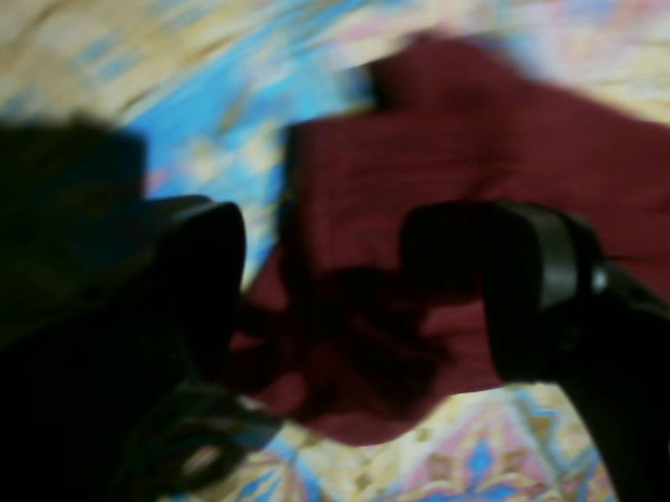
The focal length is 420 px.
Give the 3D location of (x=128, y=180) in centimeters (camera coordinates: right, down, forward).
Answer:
(-6.2, -2.1, 13.5)

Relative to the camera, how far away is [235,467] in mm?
169

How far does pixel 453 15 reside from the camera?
0.484ft

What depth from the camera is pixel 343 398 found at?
0.489 ft

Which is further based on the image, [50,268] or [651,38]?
[651,38]

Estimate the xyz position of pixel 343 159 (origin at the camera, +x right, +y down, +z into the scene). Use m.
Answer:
(0.003, -0.030, 0.140)

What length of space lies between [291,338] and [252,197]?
0.049 m

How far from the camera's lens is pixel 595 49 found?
0.543 feet

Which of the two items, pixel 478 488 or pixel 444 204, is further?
pixel 478 488

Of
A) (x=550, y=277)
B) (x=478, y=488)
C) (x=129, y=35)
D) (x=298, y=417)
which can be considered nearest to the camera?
(x=550, y=277)

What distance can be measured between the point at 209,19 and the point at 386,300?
10.4cm

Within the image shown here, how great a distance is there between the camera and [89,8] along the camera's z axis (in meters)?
0.123

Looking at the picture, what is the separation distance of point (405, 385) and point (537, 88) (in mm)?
124

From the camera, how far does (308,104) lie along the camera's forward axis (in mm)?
142

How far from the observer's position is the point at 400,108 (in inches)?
5.49

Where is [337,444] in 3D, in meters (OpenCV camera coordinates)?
(0.002, 0.080, 0.175)

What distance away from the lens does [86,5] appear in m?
0.123

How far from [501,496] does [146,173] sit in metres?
0.227

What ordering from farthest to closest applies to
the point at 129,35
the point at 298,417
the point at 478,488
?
the point at 478,488
the point at 298,417
the point at 129,35

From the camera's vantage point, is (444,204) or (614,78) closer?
(444,204)

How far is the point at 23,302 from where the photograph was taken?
0.136m

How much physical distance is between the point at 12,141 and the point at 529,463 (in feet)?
0.839

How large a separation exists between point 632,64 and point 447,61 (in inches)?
3.79
